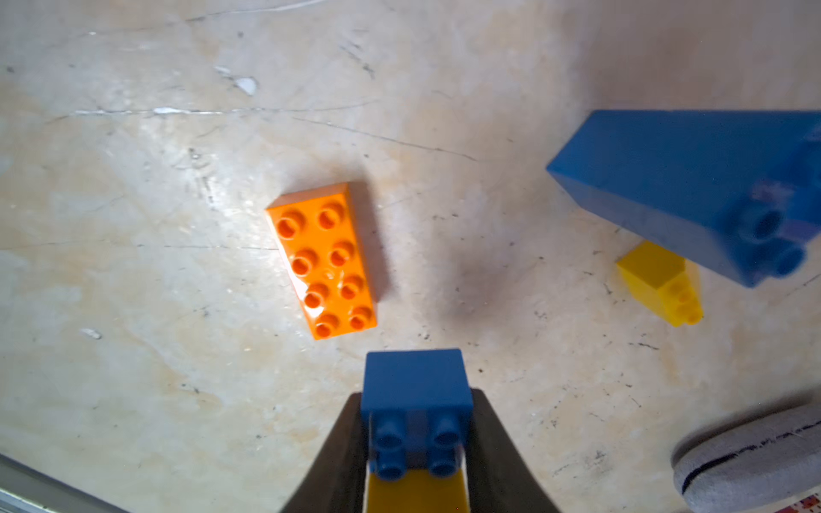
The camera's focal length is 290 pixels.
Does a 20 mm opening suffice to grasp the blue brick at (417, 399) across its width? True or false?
False

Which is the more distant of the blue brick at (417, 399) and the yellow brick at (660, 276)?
yellow brick

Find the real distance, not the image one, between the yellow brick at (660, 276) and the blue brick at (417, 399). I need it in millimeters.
144

